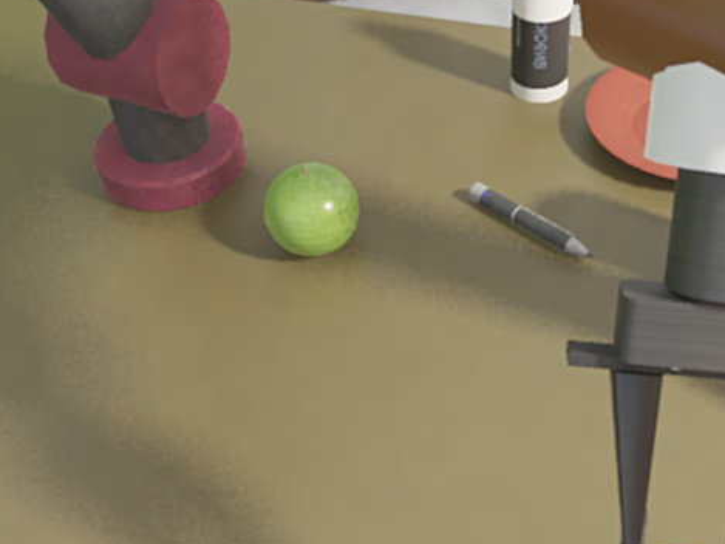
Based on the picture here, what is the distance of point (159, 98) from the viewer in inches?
34.31

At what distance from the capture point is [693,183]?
40.7 cm

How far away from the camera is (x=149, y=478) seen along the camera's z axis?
74.6 cm

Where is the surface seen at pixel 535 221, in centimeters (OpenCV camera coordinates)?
(15.0, -4.4, 88.2)

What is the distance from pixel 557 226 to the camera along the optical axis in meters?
0.875

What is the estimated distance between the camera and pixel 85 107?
3.603 feet

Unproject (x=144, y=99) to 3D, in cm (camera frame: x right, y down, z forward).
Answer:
(-18.5, -14.6, 88.5)

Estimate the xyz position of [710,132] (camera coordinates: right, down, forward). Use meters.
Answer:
(0.133, -0.053, 0.384)

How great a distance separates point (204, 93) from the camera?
921mm

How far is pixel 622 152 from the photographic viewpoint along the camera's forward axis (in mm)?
936

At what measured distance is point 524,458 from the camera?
726mm

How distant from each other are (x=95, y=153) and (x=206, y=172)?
11.5 cm

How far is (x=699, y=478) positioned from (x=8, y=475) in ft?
1.629

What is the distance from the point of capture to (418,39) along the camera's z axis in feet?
3.739
